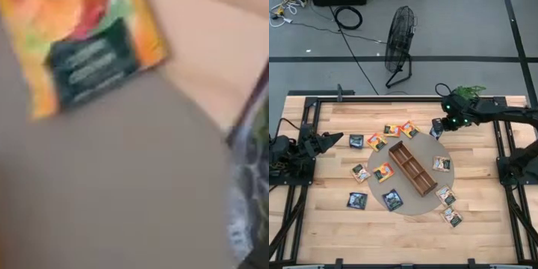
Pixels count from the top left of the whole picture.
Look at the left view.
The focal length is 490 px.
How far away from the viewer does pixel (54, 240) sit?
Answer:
approx. 23.9 cm
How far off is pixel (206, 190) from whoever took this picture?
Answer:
approx. 19.7 cm
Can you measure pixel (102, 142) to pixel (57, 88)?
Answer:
approx. 3.1 cm
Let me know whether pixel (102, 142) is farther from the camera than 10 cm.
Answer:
yes
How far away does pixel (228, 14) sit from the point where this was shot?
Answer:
approx. 19.1 cm
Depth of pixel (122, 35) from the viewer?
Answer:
approx. 21.4 cm
